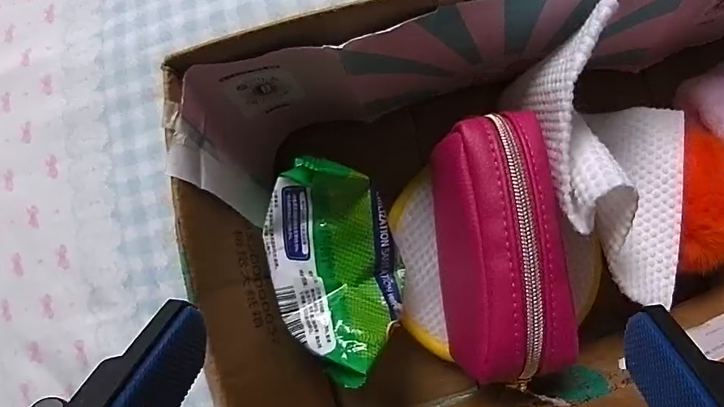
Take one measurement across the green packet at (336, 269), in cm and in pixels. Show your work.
True span ≈ 5.3 cm
Endpoints: (274, 285), (397, 254)
Span in the image = sqrt((397 - 274)^2 + (285 - 254)^2) = 127 px
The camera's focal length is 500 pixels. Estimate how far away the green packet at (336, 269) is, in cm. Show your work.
Depth = focal length * true span / span in the image = 500 * 5.3 / 127 = 20.9 cm
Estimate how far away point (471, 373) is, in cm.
17.1
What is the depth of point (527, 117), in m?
0.180
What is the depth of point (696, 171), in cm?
19.9
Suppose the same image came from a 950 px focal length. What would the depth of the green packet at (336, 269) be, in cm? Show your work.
Depth = focal length * true span / span in the image = 950 * 5.3 / 127 = 39.6 cm
